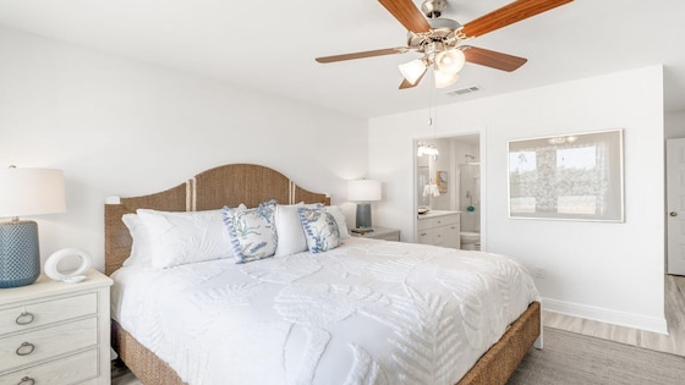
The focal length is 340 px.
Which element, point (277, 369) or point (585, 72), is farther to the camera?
point (585, 72)

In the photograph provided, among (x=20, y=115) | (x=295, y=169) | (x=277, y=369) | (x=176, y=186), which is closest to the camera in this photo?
(x=277, y=369)

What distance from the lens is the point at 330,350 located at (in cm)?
111

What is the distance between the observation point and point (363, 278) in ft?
6.27

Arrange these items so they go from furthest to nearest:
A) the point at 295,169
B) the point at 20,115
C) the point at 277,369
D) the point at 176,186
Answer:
the point at 295,169
the point at 176,186
the point at 20,115
the point at 277,369

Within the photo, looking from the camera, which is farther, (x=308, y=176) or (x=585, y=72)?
(x=308, y=176)

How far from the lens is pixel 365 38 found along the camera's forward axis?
7.52ft

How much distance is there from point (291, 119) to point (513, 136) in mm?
2411

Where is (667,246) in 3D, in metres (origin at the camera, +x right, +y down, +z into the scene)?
(4.59, 0.76, 4.51)

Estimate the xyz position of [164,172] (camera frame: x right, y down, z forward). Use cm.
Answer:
(-146, -16, 287)

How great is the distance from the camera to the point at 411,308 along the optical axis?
1.42m

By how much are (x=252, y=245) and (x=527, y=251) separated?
279 cm

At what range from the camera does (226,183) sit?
3.15 metres

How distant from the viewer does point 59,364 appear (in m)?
1.95

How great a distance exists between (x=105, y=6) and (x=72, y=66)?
0.75m

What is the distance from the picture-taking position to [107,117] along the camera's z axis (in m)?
2.59

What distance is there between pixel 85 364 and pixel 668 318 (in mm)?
4692

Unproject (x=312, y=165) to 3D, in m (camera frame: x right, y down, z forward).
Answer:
(-0.34, -0.31, 4.03)

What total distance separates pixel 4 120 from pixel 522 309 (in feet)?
11.7

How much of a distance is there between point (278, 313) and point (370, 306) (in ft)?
1.26

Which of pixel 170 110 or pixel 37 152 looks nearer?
pixel 37 152

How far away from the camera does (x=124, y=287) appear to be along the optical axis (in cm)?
221

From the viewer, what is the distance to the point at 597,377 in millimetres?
2107
